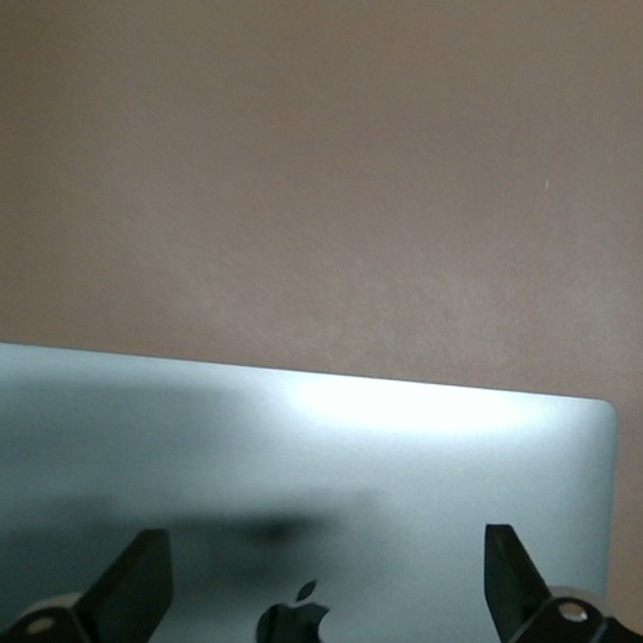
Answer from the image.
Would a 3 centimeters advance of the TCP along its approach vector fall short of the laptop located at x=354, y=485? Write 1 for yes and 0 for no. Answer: 1
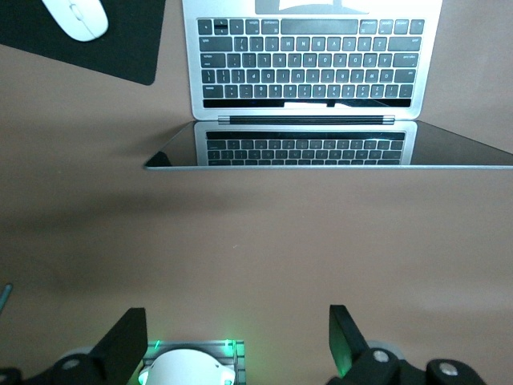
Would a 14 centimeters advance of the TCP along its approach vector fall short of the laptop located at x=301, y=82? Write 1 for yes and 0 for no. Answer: 1
